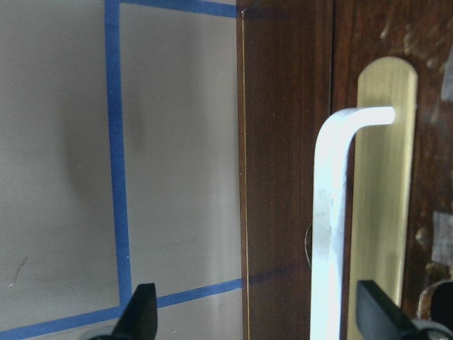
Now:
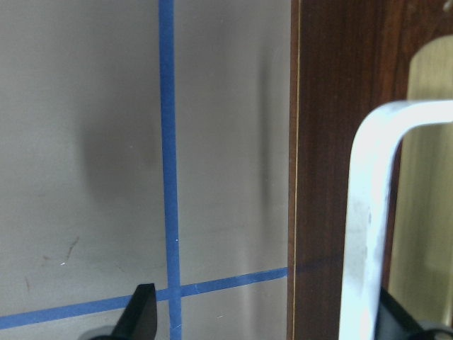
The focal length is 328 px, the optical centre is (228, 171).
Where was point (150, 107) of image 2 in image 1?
[97, 128]
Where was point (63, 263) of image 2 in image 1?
[10, 284]
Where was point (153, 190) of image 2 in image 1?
[102, 209]
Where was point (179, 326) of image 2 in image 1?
out of view
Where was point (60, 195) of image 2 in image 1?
[7, 216]
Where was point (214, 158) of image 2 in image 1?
[163, 175]
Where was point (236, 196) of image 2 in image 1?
[186, 211]
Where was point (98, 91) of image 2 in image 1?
[45, 114]
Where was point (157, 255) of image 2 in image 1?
[108, 272]
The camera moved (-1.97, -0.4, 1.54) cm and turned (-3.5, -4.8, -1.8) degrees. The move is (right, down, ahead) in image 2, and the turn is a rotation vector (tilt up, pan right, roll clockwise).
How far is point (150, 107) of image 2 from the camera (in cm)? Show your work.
In image 1: (97, 128)
Lens distortion: small
Corrected for the turn = (97, 128) rotated by (3.5, 4.8, 1.8) degrees = (128, 105)
Disparity in x = 128 - 150 = -22 px
Pixels from centre = 128 - 228 = -100 px
Depth = (focal length * move right - pixels from centre * move ahead) / disparity = (328 * (-1.97) - (-100) * 1.54) / (-22) = (-646.16 - (-154)) / (-22) = -492.16 / (-22) = 22.4 cm
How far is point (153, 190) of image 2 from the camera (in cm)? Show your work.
In image 1: (102, 209)
Lens distortion: small
Corrected for the turn = (102, 209) rotated by (3.5, 4.8, 1.8) degrees = (132, 185)
Disparity in x = 132 - 153 = -21 px
Pixels from centre = 132 - 228 = -96 px
Depth = (focal length * move right - pixels from centre * move ahead) / disparity = (328 * (-1.97) - (-96) * 1.54) / (-21) = (-646.16 - (-147.84)) / (-21) = -498.32 / (-21) = 23.7 cm
